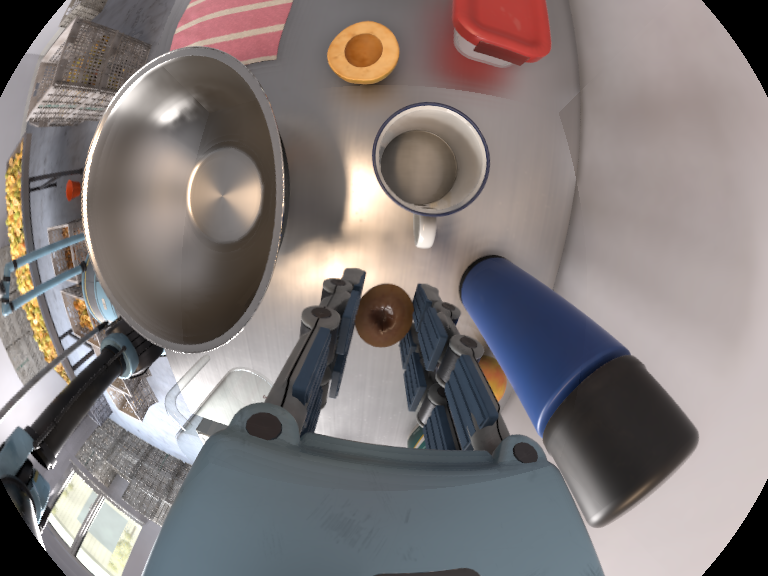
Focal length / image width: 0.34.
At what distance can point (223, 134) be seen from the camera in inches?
8.18

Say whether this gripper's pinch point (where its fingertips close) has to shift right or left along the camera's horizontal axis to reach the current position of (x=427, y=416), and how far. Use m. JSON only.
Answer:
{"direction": "right", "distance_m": 0.020}

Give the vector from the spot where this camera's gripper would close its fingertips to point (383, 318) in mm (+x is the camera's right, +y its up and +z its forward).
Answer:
(0, 3, 12)

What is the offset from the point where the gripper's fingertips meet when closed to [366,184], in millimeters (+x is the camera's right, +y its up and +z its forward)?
(-18, 127, 101)

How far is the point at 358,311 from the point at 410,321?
0.03m

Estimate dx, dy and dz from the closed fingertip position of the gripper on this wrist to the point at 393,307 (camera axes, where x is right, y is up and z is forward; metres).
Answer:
(0.006, 0.010, 0.005)

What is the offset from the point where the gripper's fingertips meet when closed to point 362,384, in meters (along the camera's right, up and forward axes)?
(-0.030, -0.113, 0.195)

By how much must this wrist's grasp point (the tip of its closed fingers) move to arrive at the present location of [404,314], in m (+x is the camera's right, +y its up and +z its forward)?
(0.013, 0.006, 0.007)

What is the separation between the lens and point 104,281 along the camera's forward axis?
157mm

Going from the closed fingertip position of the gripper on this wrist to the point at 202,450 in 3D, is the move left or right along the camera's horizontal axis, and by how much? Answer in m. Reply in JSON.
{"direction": "left", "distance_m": 0.034}

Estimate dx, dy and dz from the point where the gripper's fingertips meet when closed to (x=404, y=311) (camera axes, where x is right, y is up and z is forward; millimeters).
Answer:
(12, 8, 6)

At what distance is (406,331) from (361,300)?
0.113ft

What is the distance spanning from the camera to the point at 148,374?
5.013 feet

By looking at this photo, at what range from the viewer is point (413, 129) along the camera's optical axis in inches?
8.68

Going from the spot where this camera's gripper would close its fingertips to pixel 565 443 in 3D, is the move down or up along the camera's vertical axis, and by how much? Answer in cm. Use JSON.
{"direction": "down", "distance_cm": 5.3}

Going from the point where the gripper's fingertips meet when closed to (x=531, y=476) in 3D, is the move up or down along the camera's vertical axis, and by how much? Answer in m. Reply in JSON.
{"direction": "down", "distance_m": 0.021}

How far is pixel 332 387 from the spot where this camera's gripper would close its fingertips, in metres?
0.05

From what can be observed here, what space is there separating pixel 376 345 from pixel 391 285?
42mm

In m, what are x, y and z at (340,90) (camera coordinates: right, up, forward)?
(-0.045, 0.204, 0.210)

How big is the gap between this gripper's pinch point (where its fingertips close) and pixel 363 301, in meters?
0.02
